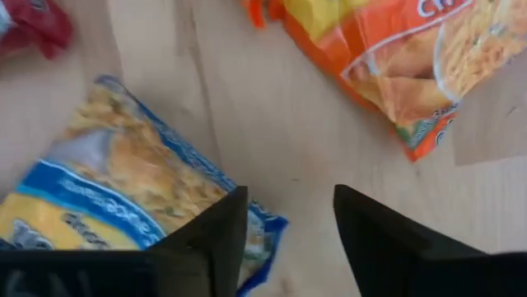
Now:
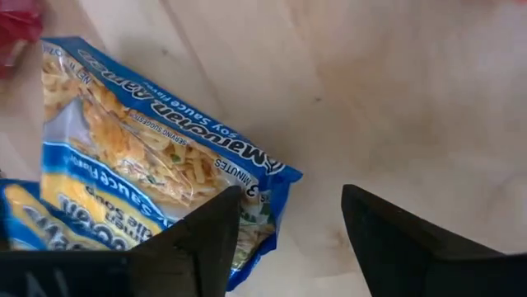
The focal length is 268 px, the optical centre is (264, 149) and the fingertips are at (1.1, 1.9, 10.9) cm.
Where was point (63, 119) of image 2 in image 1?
[79, 143]
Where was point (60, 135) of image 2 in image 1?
[63, 158]
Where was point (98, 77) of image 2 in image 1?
[148, 118]
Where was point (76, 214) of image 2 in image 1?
[31, 245]
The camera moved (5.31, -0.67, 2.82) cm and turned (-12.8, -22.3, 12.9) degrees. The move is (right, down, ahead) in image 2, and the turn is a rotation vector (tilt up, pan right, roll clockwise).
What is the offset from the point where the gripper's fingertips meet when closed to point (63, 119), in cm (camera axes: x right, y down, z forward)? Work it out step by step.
Match in image 1: (79, 143)
Lens distortion: small
Without the rotation = (79, 143) rotated by (12.8, 22.3, -12.9) degrees = (200, 113)
Shift in x = 200 − 63 = 137 px
Pixels from centre = 200 − 264 = -64 px
Depth = (focal length × move right − pixels from centre × move ahead) ÷ shift = (268 × 5.31 − (-64) × 2.82) ÷ 137 = (1423.08 − (-180.48)) ÷ 137 = 1603.56 ÷ 137 = 11.7 cm
Right of the camera ≈ -8.9 cm
Down from the camera ≈ -1.4 cm
Offset = (right, down, depth) − fingertips = (-8.9, -1.4, 11.7) − (1.1, 1.9, 10.9) = (-10.0, -3.3, 0.8) cm
Would the fingertips close on that exact spot? no
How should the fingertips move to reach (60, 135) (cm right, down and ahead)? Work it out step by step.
Match in image 1: (63, 158)
Lens distortion: small
Without the rotation = (63, 158) rotated by (12.8, 22.3, -12.9) degrees = (193, 128)
Shift in x = 193 − 60 = 133 px
Pixels from centre = 193 − 264 = -71 px
Depth = (focal length × move right − pixels from centre × move ahead) ÷ shift = (268 × 5.31 − (-71) × 2.82) ÷ 133 = (1423.08 − (-200.22)) ÷ 133 = 1623.3 ÷ 133 = 12.2 cm
Right of the camera = (x − centre x) × depth ÷ focal length = (60 − 264) × 12.2 ÷ 268 = -9.3 cm
Down from the camera = (y − centre y) × depth ÷ focal length = (135 − 149) × 12.2 ÷ 268 = -0.6 cm
Offset = (right, down, depth) − fingertips = (-9.3, -0.6, 12.2) − (1.1, 1.9, 10.9) = (-10.4, -2.5, 1.3) cm
Would the fingertips close on that exact spot? no
